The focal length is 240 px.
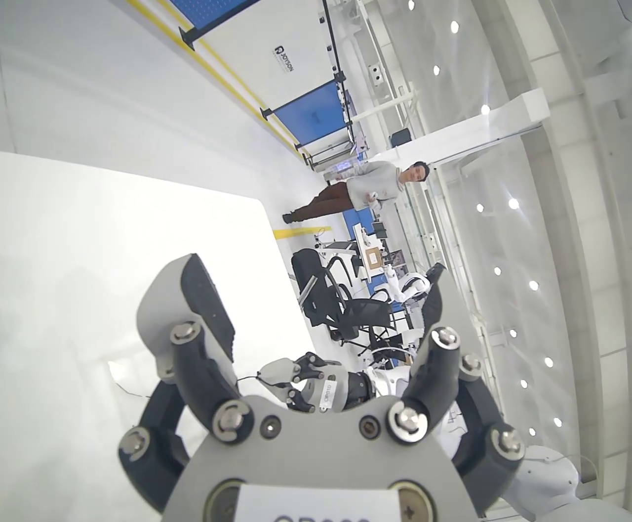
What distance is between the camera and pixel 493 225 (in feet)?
14.667

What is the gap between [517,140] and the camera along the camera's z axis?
3.393 m

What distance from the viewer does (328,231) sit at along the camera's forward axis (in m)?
4.993

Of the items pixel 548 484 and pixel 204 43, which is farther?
pixel 204 43

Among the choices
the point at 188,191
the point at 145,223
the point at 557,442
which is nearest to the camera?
the point at 145,223

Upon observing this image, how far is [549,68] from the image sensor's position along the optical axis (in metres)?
2.329

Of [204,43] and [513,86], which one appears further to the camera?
[513,86]

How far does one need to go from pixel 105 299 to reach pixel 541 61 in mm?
4172

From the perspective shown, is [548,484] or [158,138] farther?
[158,138]

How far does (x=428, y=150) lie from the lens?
353.6cm

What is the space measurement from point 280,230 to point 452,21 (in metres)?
4.274

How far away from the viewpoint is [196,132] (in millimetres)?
1725

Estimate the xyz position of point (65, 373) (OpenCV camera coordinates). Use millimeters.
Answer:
(-244, 107, 206)

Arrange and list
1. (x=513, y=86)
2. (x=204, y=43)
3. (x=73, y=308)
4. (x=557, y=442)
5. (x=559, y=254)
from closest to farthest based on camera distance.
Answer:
(x=73, y=308) → (x=204, y=43) → (x=513, y=86) → (x=559, y=254) → (x=557, y=442)

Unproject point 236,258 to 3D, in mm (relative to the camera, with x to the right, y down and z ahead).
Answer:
(-194, -6, 538)

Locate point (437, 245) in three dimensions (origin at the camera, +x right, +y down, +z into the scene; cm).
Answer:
(278.7, -38.0, 564.6)

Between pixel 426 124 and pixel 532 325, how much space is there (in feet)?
14.876

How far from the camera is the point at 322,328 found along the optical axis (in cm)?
304.9

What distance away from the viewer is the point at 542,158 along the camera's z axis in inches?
123.95

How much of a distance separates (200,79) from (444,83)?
4.197 metres

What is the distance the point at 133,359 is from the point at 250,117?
10.504ft

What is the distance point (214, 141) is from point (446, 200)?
16.011 ft

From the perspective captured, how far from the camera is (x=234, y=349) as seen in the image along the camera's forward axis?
0.439 m
